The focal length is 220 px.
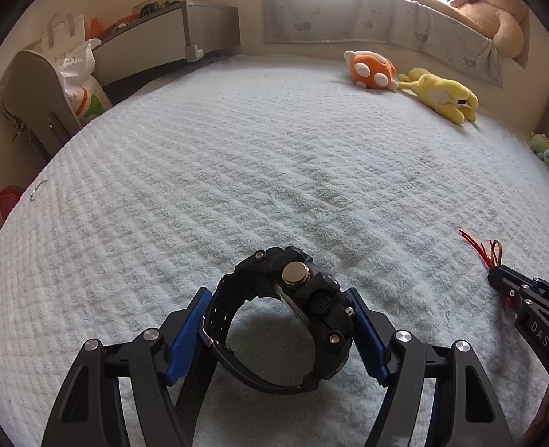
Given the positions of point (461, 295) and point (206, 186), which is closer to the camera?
point (461, 295)

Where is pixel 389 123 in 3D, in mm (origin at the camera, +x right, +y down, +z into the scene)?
(183, -162, 300)

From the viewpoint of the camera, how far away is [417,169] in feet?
0.721

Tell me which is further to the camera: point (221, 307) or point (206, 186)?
point (206, 186)

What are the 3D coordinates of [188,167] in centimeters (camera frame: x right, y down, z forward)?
(-9.1, -6.0, 22.0)

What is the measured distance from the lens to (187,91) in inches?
16.87

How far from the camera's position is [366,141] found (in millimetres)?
254

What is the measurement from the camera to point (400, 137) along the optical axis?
0.888 ft

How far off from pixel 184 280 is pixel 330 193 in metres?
0.136

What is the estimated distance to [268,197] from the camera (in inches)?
7.34

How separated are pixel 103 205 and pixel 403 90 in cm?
70.7

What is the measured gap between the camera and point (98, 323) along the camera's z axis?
11.3cm

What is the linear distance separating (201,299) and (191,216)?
96 mm

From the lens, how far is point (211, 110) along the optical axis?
323 mm

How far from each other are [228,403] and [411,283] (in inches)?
5.49

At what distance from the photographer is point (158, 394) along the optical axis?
41 millimetres

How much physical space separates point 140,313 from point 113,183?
0.174 meters

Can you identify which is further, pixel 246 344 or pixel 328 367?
pixel 246 344

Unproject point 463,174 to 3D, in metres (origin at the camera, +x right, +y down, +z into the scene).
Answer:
(0.260, -0.071, 0.222)

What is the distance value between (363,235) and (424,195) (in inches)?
3.94

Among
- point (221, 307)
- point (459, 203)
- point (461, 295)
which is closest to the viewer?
point (221, 307)

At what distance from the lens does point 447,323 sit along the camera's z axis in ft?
0.354

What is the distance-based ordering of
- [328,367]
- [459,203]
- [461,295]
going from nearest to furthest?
[328,367] → [461,295] → [459,203]
